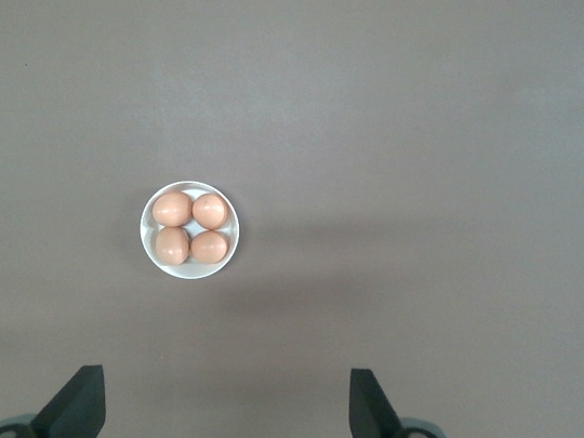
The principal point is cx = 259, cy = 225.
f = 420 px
Operator: Identify the small oval orange-brown egg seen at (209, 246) and give its position relative to the camera as x, y, z in cm, using the axes x right, y down, z forward.
Robot: (-6.0, 2.5, 50.8)
